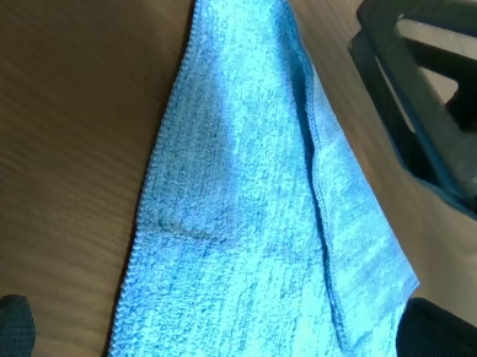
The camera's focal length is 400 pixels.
**Question:** Horizontally speaking, is the cloth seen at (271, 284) right of the tool tip? Answer yes or no.
**Answer:** Yes.

**Question:** remaining fingertip advance to the cloth in inches? No need to be exact.
**Answer:** 5

